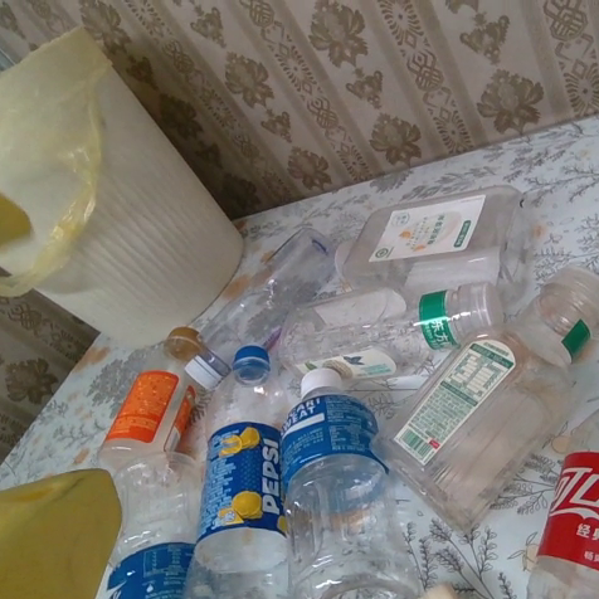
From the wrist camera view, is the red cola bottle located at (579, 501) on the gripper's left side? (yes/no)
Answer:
no
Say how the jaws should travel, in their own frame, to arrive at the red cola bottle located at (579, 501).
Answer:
8.8 centimetres to the right; 8.2 centimetres down; 7.2 centimetres forward
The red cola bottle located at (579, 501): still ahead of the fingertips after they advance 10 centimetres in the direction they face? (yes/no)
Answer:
no
